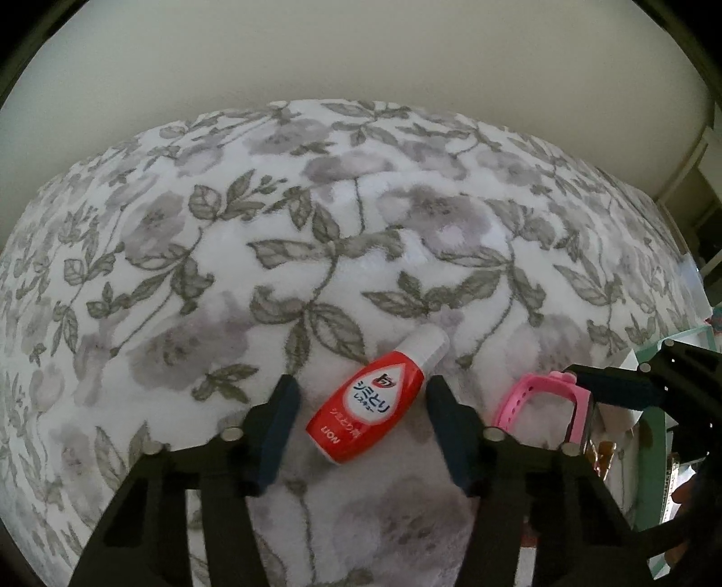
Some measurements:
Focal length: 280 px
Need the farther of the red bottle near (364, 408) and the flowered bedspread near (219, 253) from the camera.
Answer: flowered bedspread
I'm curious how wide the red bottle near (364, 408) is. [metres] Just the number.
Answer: 0.026
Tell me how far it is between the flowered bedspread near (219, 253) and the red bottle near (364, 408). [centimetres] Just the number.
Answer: 12.6
